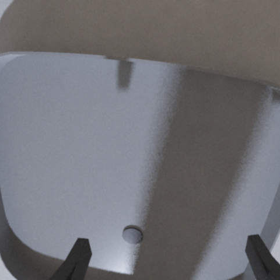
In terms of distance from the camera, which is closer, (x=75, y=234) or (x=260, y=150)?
(x=260, y=150)

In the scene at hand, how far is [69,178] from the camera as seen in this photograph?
0.218 m

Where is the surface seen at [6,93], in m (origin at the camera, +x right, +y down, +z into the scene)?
(-0.124, -0.042, 0.203)

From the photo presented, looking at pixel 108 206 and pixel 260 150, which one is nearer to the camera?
pixel 260 150

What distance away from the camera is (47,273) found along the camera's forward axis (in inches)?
10.63

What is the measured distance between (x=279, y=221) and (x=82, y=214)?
180 mm

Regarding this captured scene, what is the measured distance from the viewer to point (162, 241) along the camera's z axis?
0.744 feet

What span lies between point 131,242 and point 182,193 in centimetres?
7.4

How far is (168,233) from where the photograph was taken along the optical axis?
0.222 meters

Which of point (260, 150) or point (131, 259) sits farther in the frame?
point (131, 259)

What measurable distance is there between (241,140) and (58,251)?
0.226 meters

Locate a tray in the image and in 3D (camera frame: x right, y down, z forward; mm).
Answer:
(133,164), at (-6, 20, 205)

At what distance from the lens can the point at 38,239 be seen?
25.2cm

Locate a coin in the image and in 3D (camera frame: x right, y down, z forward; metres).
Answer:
(132, 235), at (-0.009, 0.092, 0.227)

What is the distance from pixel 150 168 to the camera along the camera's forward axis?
0.204 metres

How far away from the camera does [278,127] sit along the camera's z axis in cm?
17.8

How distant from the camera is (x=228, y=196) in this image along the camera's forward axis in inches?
7.97

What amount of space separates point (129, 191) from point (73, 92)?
3.76 inches

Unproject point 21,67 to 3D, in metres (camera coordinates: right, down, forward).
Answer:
(-0.104, -0.062, 0.193)
